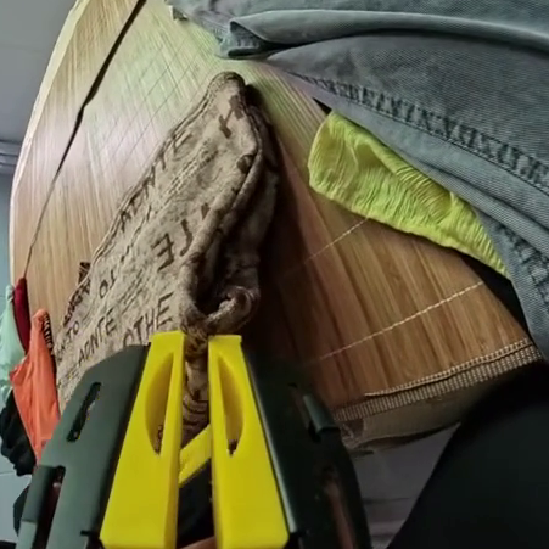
Q1. closer one? the spot at pixel (x=412, y=309) / the spot at pixel (x=191, y=68)
A1. spot at pixel (x=412, y=309)

Q2. How much distance separates the camera from the spot at pixel (x=121, y=97)? In mm, please.
A2. 531

Q3. The spot at pixel (x=20, y=203) is how far from the camera? In mm, please.
A3. 1237

Q4. Which is farther away in this picture, the spot at pixel (x=472, y=395) or the spot at pixel (x=71, y=342)?
A4. spot at pixel (x=71, y=342)

Q5. I want to know how far the spot at pixel (x=20, y=203) is from the spot at pixel (x=71, y=342). In mm, please.
A5. 1129

